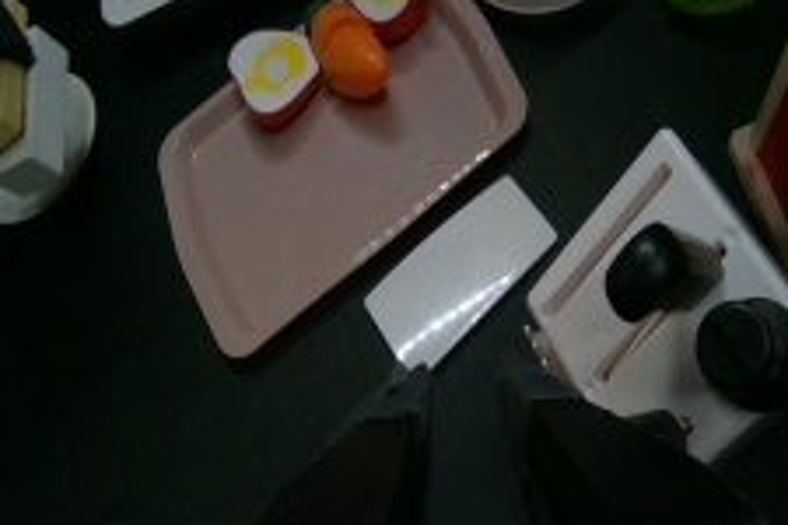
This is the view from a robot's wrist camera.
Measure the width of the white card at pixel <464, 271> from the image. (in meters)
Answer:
0.055 meters or so.
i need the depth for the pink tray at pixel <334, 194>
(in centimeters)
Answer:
The camera is 35.9 centimeters from the pink tray at pixel <334, 194>.
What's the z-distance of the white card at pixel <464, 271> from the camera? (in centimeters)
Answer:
Approximately 32.8 centimeters.
